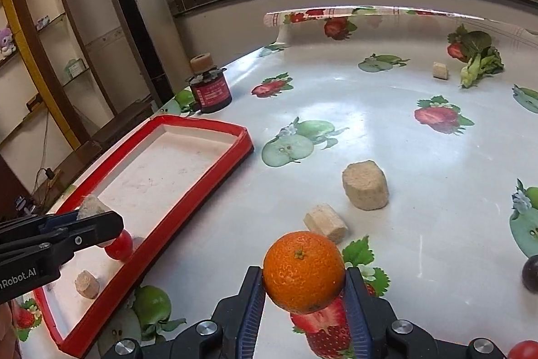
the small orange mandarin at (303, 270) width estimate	0.03 m
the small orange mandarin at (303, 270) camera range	0.11 m
